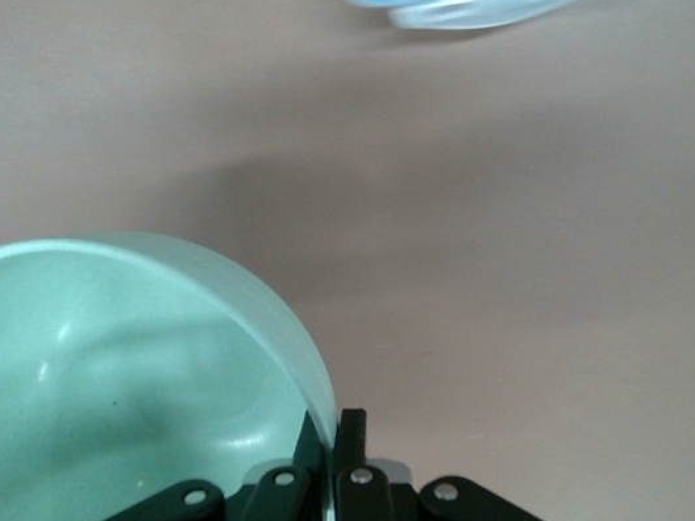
Please report how much more distance separates the camera from point (644, 451) than from point (614, 233). Report lengths in cm. Format: JSON

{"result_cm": 5.7}

In this picture, how far from the camera is point (456, 241), in cm? Format: JSON

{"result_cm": 31.3}

Which one is more distant from the lens: point (673, 25) or point (665, 507)? Format: JSON

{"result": "point (665, 507)"}

